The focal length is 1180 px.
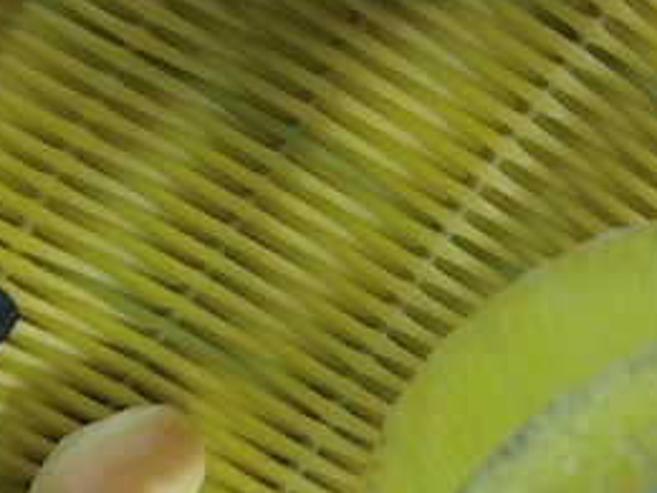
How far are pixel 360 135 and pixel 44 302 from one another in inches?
2.92

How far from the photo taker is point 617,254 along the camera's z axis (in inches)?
6.06

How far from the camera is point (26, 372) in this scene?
9.73 inches

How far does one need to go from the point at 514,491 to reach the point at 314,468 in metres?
0.13

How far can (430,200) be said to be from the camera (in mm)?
242

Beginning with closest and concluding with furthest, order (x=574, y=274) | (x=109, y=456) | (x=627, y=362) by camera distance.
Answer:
(x=627, y=362) < (x=574, y=274) < (x=109, y=456)

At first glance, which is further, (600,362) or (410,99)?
(410,99)

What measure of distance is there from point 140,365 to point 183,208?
0.114 feet

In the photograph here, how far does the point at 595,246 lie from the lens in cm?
16.4

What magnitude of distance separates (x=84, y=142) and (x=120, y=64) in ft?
0.06

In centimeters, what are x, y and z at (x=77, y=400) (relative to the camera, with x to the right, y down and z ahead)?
(-5.3, 3.3, 24.8)

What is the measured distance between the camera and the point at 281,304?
0.25m

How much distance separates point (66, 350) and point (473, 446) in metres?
0.13

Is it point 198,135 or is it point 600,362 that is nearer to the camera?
point 600,362

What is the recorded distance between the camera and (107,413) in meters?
0.25

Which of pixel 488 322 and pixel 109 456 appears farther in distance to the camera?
pixel 109 456

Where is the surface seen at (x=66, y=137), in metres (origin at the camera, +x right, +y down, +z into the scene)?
(-0.053, -0.022, 0.238)

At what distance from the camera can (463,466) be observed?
0.443 ft

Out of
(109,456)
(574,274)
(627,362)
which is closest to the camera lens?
(627,362)

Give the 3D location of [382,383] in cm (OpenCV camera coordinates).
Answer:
(1.2, 2.9, 25.0)

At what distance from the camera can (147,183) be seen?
24.0 centimetres

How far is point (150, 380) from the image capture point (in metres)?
0.25

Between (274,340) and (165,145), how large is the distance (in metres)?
0.05
